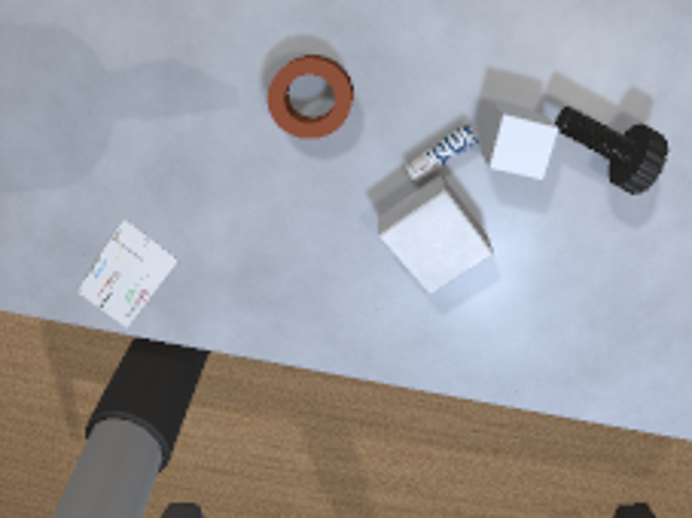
Which is at a greater distance from the camera, the bolt seen at column 629, row 153 or the card seen at column 126, row 272? Answer: The card
Which is at a greater distance from the camera, the battery seen at column 440, row 153 or pixel column 86, row 297? Answer: Pixel column 86, row 297
Which is at a greater distance from the camera, the block seen at column 434, row 236 or pixel column 446, row 391? Answer: Pixel column 446, row 391
